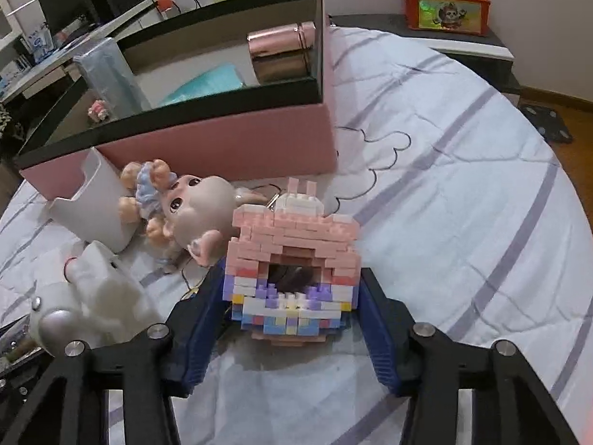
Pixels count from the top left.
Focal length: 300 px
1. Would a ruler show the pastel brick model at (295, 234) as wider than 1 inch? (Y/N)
Y
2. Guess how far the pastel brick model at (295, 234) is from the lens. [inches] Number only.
4.2
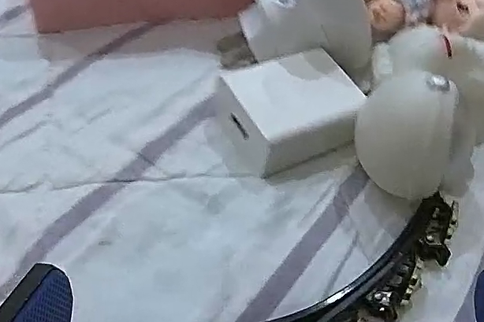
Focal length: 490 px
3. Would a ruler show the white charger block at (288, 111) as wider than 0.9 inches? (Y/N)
Y
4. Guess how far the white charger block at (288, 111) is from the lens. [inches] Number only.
7.0
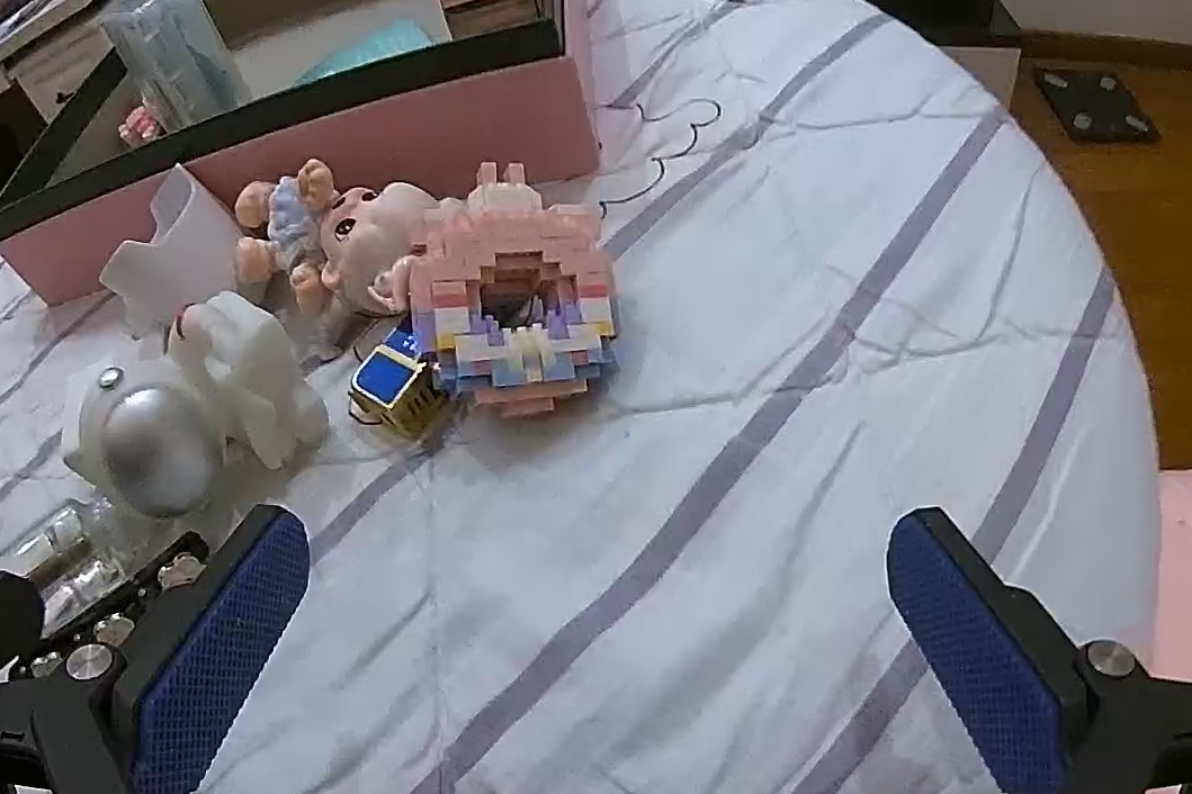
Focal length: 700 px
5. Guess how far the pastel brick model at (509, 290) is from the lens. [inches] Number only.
6.7
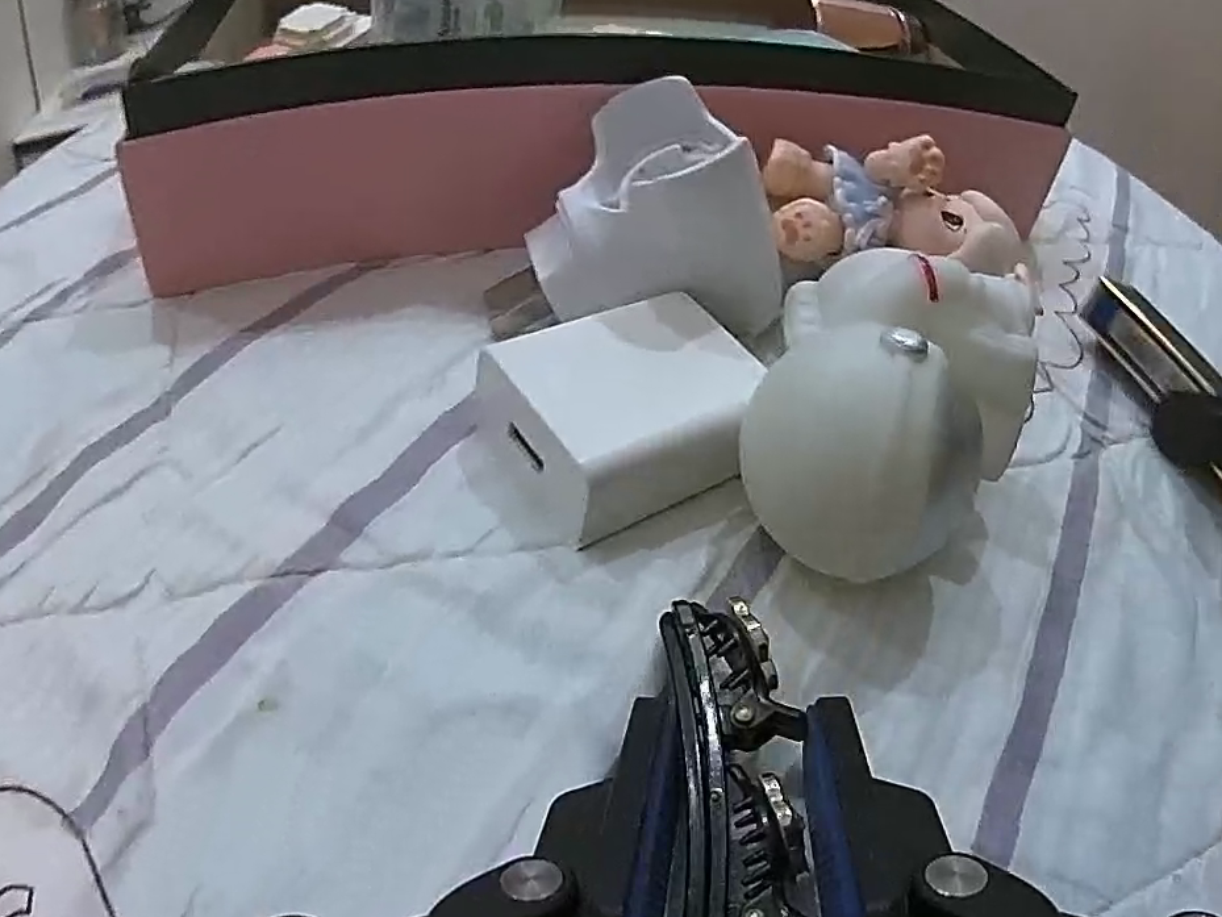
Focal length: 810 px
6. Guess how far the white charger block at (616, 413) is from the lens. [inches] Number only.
5.6
